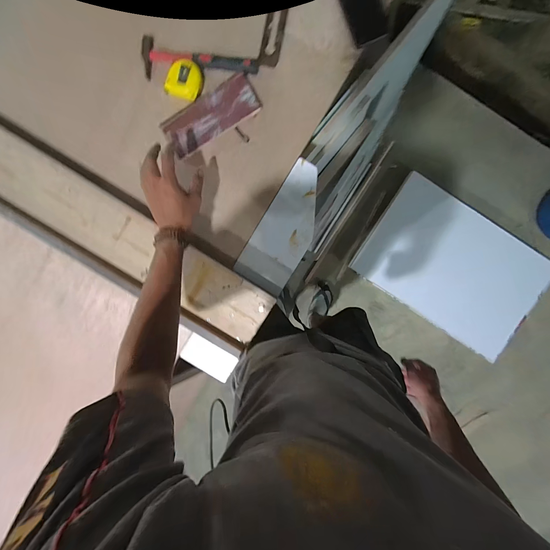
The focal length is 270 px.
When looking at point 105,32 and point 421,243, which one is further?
point 421,243

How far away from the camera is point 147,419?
9.32 inches

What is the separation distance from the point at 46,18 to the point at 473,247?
1898 mm

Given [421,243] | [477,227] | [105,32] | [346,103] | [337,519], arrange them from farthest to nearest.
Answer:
[421,243]
[477,227]
[346,103]
[105,32]
[337,519]

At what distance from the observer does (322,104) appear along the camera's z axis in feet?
1.878

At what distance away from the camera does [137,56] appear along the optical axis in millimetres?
566

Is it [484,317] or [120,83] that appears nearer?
[120,83]

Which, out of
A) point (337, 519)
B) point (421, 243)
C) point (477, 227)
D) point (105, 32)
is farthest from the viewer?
point (421, 243)

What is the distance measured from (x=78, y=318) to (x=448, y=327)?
1.919 meters

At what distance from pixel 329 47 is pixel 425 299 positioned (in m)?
1.562

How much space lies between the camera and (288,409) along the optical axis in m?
0.319

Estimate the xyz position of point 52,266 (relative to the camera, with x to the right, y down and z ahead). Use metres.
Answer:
(-0.496, -0.019, 0.597)

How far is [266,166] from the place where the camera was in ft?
1.948

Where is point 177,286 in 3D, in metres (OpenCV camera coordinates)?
(-0.157, 0.019, 0.431)

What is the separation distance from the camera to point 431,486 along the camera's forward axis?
21.5 centimetres

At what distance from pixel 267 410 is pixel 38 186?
0.637m

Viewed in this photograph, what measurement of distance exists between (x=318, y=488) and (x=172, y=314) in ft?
1.010

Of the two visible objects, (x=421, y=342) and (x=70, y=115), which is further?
(x=421, y=342)

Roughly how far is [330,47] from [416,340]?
148.4 centimetres

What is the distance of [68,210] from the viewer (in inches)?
22.10

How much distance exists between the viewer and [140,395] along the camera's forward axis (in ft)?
0.829

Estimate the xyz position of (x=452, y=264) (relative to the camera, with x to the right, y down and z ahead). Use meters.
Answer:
(1.064, -0.065, 1.602)

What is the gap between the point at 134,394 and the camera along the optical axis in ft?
0.826
